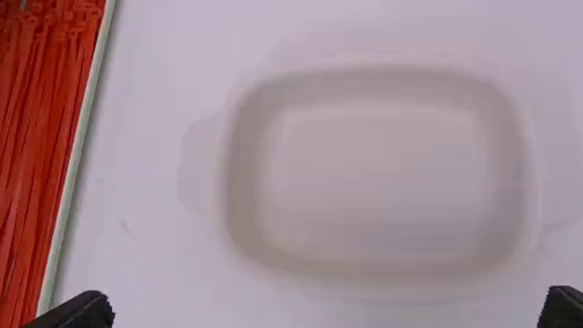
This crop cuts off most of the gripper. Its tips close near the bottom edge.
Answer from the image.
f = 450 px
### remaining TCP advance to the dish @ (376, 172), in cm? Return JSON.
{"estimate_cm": 20.0}

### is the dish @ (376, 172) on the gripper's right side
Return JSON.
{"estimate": true}

